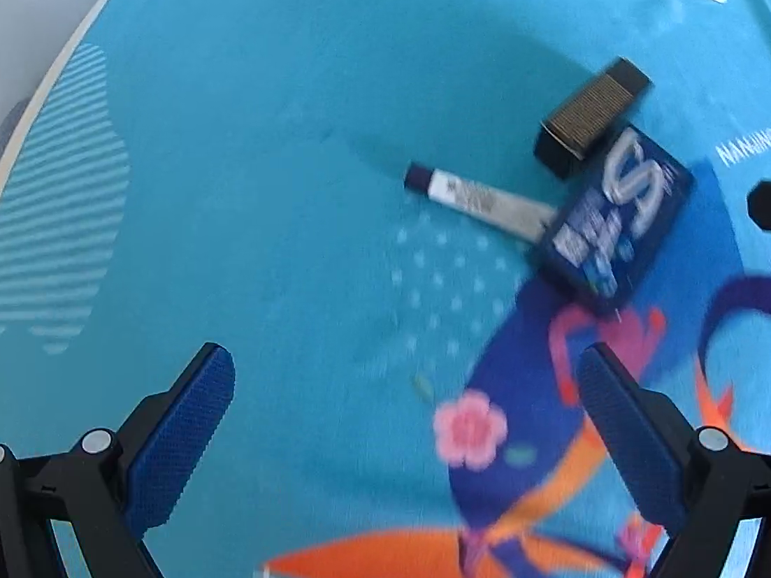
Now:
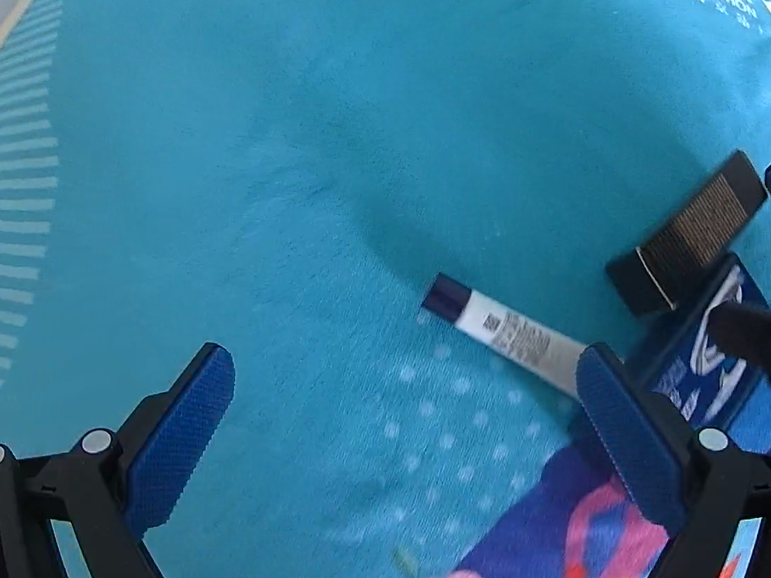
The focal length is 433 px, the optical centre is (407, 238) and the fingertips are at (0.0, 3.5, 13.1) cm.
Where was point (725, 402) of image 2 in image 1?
[652, 222]
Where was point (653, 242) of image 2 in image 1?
[556, 120]
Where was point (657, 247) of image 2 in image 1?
[560, 123]
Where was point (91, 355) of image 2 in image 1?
[164, 279]
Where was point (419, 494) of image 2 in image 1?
[424, 323]
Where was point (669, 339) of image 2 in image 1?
[583, 178]
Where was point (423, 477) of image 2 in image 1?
[425, 309]
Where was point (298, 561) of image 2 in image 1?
[335, 405]
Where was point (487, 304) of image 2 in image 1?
[446, 175]
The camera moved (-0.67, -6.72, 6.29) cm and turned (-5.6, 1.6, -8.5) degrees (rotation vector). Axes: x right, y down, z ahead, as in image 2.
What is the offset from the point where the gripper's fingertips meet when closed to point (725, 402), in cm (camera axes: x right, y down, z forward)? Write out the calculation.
In image 1: (652, 222)
Lens distortion: too large to triangulate
Depth by eye ≈ 11.5 cm
Right of the camera ≈ 11.4 cm
Down from the camera ≈ 5.9 cm
From the fingertips = (right, down, depth) - fingertips = (11.4, 5.9, 11.5) - (0.0, 3.5, 13.1) = (11.4, 2.4, -1.6) cm
Would closing now pinch that exact spot? no
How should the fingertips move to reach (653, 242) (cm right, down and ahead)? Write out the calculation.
In image 1: (556, 120)
Lens distortion: too large to triangulate
Depth by eye ≈ 12.5 cm
Right of the camera ≈ 8.0 cm
Down from the camera ≈ 0.1 cm
From the fingertips = (right, down, depth) - fingertips = (8.0, 0.1, 12.5) - (0.0, 3.5, 13.1) = (8.0, -3.4, -0.6) cm
Would closing now pinch that exact spot? no
